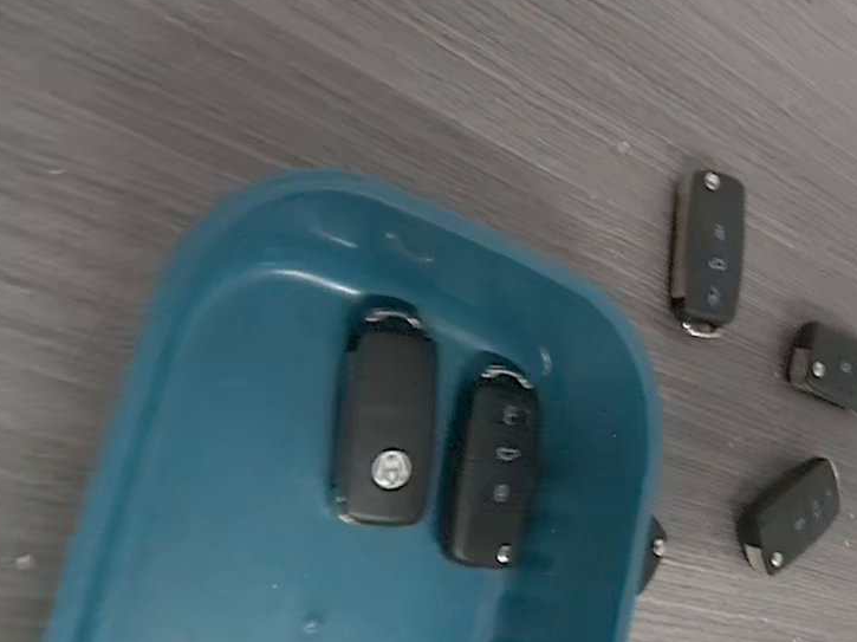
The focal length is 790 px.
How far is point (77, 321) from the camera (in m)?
0.237
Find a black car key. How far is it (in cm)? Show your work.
Pixel: (383, 436)
Edge pixels: (379, 524), (392, 309)
Size in pixels = sqrt((392 - 379)**2 + (524 - 309)**2) = 215 px
Real size ~ 6.9 cm
Depth = focal length * real size / size in pixels = 790 * 6.9 / 215 = 25.4 cm
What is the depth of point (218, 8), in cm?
26.1
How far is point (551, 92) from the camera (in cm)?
33.1
